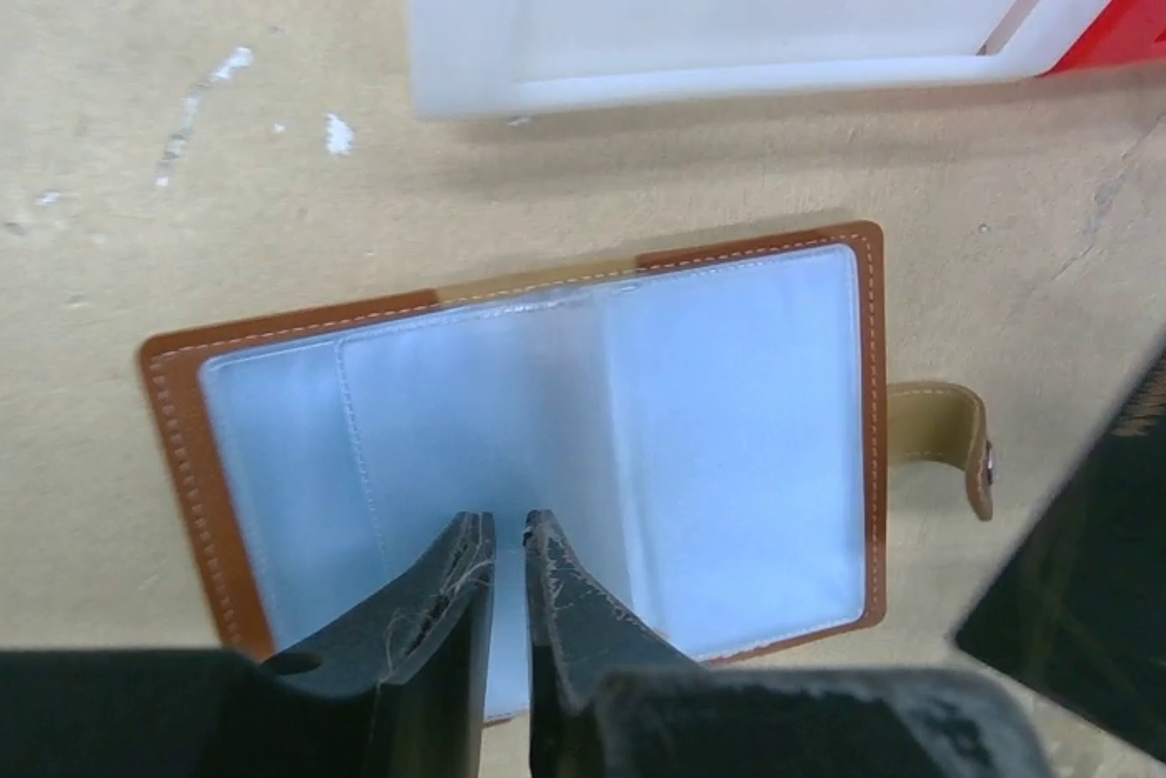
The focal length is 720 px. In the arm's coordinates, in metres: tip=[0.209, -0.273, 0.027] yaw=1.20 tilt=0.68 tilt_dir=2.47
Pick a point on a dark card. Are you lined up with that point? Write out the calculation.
Dark card: pixel (1106, 615)
Going straight down, the gripper lands at: (499, 511)
Error right in the picture ≈ 0.100 m
Error up in the picture ≈ -0.008 m
Picture right, in the arm's axes = (cos(yaw), sin(yaw)) = (cos(1.20), sin(1.20)) = (0.362, 0.932)
Picture up, in the arm's axes = (-sin(yaw), cos(yaw)) = (-0.932, 0.362)
Move = error right · picture right + error up · picture up = 0.100 · (0.362, 0.932) + (-0.008) · (-0.932, 0.362) = (0.044, 0.090) m
New position = tip + move = (0.209, -0.273) + (0.044, 0.090) = (0.253, -0.183) m
Distance to move = √(0.044² + 0.090²) = 0.100 m
Lined up (within 0.02 m)? 0.100 ≥ 0.02, so no
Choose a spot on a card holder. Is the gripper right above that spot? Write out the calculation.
Card holder: pixel (645, 392)
Going straight down, the gripper lands at: (499, 511)
Error right in the picture ≈ 0.032 m
Error up in the picture ≈ 0.025 m
Picture right, in the arm's axes = (cos(yaw), sin(yaw)) = (cos(1.20), sin(1.20)) = (0.362, 0.932)
Picture up, in the arm's axes = (-sin(yaw), cos(yaw)) = (-0.932, 0.362)
Move = error right · picture right + error up · picture up = 0.032 · (0.362, 0.932) + 0.025 · (-0.932, 0.362) = (-0.012, 0.039) m
New position = tip + move = (0.209, -0.273) + (-0.012, 0.039) = (0.197, -0.234) m
Distance to move = √((-0.012)² + 0.039²) = 0.041 m
Lined up (within 0.02 m)? 0.041 ≥ 0.02, so no
